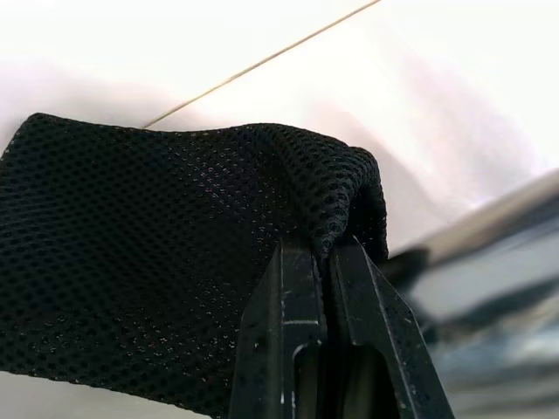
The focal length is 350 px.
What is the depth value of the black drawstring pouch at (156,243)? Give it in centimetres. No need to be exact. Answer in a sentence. The camera is 12 cm from the black drawstring pouch at (156,243).
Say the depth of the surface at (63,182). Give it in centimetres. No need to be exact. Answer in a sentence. I'd say 13 cm.
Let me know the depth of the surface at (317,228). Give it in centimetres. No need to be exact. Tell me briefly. 8 cm.
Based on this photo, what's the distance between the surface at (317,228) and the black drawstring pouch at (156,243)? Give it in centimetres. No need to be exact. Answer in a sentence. The distance is about 7 cm.
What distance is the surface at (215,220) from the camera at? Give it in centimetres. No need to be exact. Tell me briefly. 12 cm from the camera.
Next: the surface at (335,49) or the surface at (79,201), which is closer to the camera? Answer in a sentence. That would be the surface at (79,201).
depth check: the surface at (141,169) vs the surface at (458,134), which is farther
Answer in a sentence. The surface at (458,134) is deeper.
